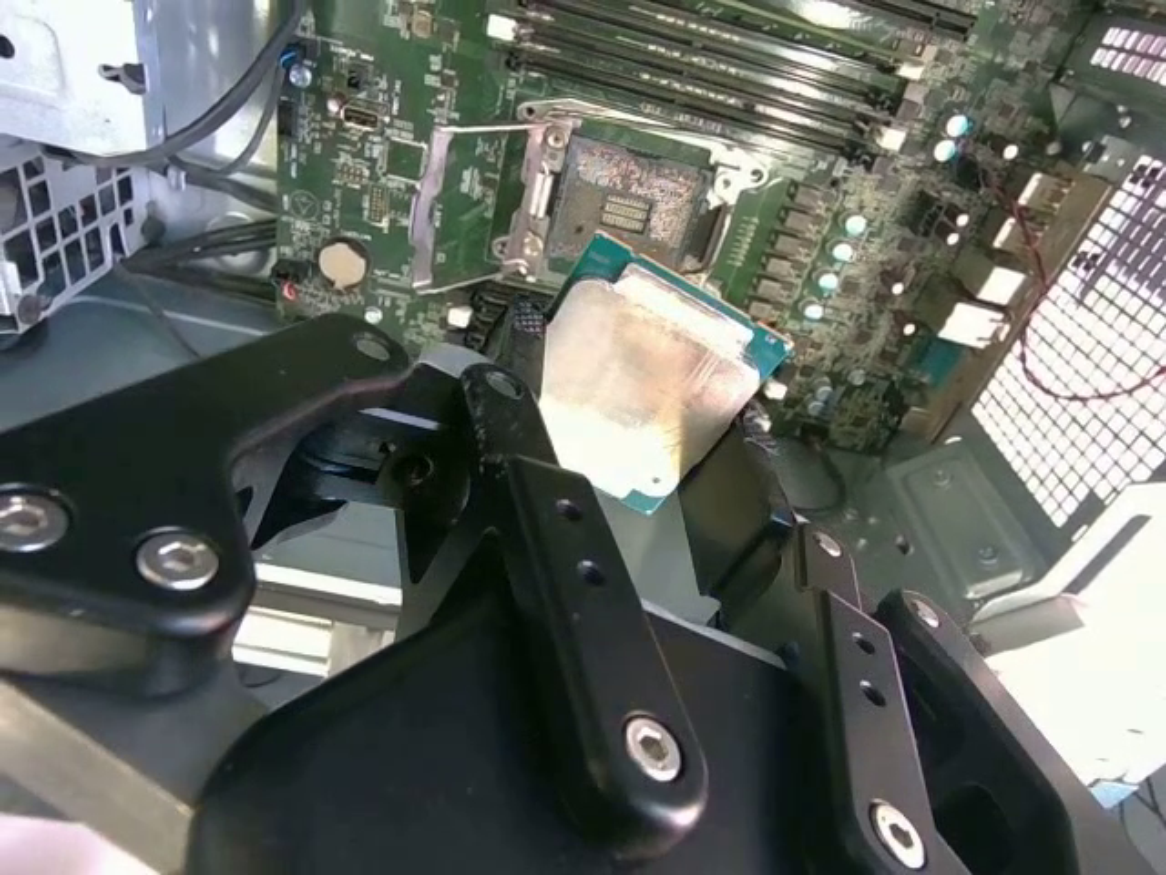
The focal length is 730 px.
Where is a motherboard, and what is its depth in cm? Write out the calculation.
Pixel: (811, 155)
Edge pixels: (279, 226), (1039, 226)
Size in pixels = 1039 - 279 = 760 px
Physical size ≈ 31.1 cm
Depth = focal length * physical size / size in pixels = 730 * 31.1 / 760 = 29.9 cm
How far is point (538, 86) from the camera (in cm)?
27.3
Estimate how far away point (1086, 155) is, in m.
0.261
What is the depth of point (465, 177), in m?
0.294
